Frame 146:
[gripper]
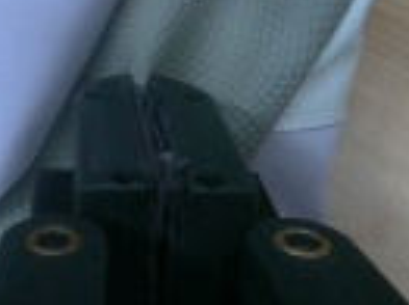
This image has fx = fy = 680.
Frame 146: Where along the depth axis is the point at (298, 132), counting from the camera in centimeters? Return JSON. {"answer_cm": 12.9}
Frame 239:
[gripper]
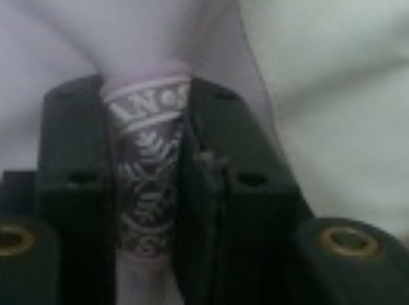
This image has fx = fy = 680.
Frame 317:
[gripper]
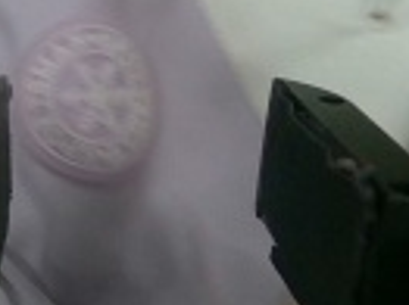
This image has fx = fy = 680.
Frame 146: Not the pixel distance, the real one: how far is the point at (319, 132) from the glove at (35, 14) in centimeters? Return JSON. {"answer_cm": 5.7}
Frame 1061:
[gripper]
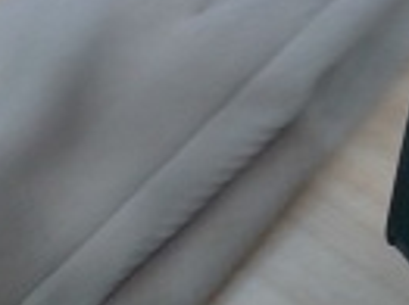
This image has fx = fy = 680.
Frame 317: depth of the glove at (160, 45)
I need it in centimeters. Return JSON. {"answer_cm": 13.5}
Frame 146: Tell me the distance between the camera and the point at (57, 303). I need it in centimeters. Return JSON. {"answer_cm": 6.1}
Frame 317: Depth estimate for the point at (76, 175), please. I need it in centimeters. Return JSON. {"answer_cm": 12.5}
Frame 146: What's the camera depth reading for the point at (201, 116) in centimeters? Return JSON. {"answer_cm": 9.5}
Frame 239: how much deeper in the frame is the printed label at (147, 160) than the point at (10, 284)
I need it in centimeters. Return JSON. {"answer_cm": 3.4}
